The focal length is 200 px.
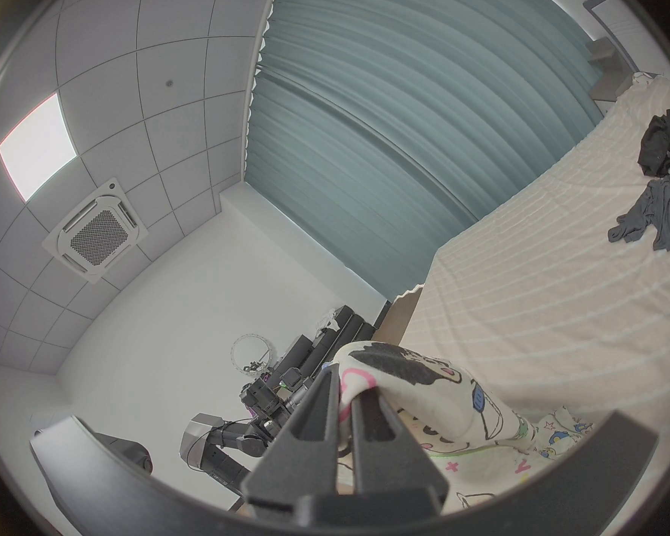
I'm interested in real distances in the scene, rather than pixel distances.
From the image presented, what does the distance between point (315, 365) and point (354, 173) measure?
206.2cm

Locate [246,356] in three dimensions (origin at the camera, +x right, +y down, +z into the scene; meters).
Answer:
(-1.092, 1.087, 2.161)

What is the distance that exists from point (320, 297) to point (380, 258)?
99.1cm

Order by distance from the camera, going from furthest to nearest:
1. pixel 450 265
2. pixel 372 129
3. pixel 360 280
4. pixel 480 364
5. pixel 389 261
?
1. pixel 360 280
2. pixel 389 261
3. pixel 372 129
4. pixel 450 265
5. pixel 480 364

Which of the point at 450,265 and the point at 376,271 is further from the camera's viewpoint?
the point at 376,271

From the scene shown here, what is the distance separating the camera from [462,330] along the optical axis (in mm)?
666

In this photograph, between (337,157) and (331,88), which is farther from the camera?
(337,157)

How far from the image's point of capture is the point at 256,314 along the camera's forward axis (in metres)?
2.397

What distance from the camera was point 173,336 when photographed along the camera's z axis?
1937 millimetres

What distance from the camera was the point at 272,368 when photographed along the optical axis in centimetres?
218.6

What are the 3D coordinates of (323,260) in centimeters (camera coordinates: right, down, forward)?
(-15.8, -10.8, 267.7)

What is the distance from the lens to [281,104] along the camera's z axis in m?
1.564

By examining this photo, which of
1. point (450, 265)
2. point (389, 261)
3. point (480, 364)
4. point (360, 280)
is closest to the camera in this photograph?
point (480, 364)

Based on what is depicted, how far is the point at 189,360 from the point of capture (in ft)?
6.244

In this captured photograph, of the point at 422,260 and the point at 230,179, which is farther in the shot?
the point at 230,179

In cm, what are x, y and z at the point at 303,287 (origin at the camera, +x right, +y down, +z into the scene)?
(-43.6, 27.0, 271.8)

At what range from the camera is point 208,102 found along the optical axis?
1343 millimetres

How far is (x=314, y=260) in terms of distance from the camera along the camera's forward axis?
2.630 metres

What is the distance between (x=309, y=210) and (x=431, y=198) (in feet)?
4.870

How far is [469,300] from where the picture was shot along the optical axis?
74.6cm

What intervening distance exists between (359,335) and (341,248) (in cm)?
114.9

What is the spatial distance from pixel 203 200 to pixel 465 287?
3049mm

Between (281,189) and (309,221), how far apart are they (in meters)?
0.571
